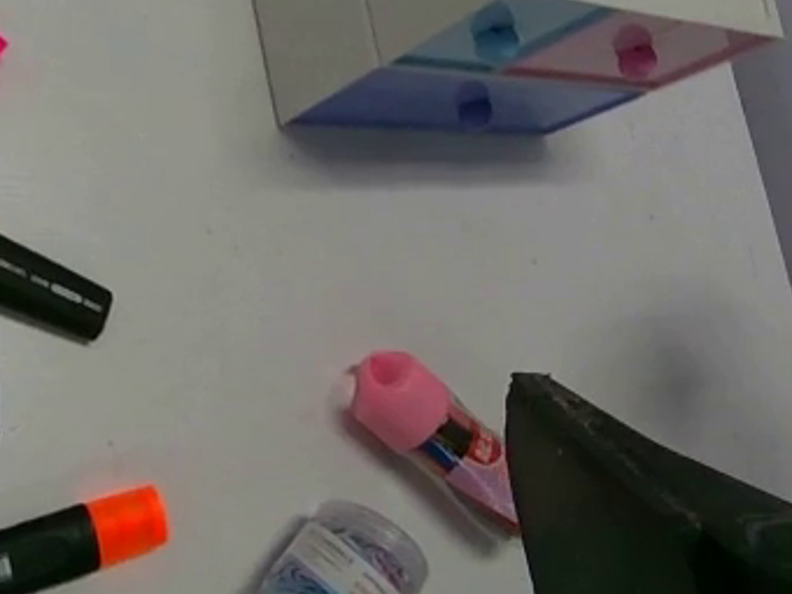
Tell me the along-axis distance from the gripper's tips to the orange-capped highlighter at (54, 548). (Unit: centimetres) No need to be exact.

roughly 6 centimetres

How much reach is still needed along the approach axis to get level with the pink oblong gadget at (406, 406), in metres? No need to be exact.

roughly 0.16 metres

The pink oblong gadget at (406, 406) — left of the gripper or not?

no

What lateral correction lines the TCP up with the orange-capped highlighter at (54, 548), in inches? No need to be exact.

3 inches left

